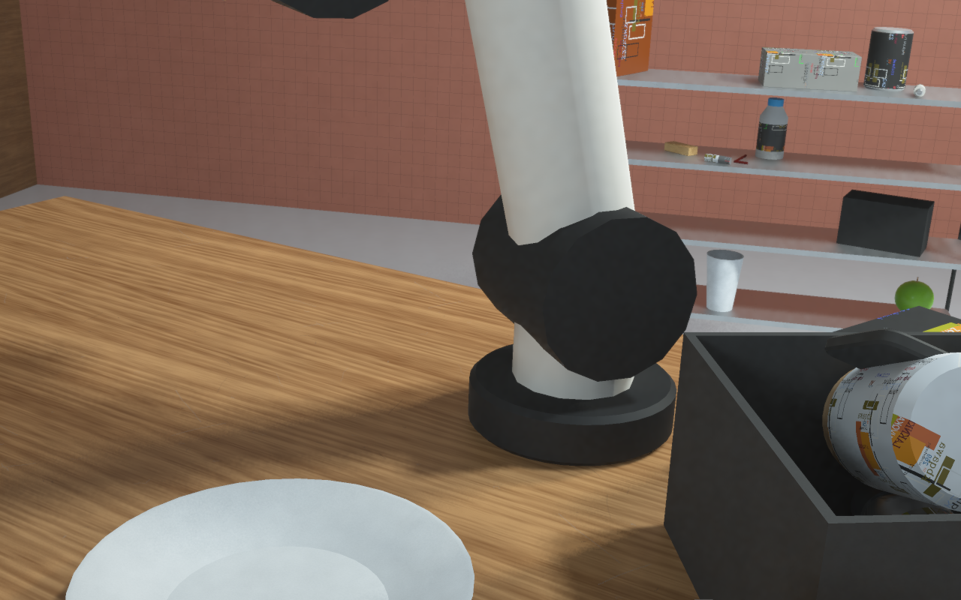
**How far from the camera would you say the jar at 901,427 is?
[A] 35.3 inches
[B] 19.5 inches**
[B]

**Let me check the distance from the spot at 612,3 to the jar at 901,427.
[A] 140.1 inches
[B] 14.1 inches
[C] 65.2 inches
[D] 30.4 inches**
[C]

**Could you check which is nearer to the camera, the spot at 707,412 or the spot at 506,228?
[A] the spot at 707,412
[B] the spot at 506,228**
[A]

**Give the 3D distance separating the spot at 674,372 and the spot at 506,228.
[A] 8.5 inches
[B] 4.4 inches**
[A]

**Estimate the true distance between the spot at 585,265 and the spot at 833,439.
[A] 3.2 inches
[B] 6.9 inches
[C] 32.5 inches
[D] 15.0 inches**
[B]

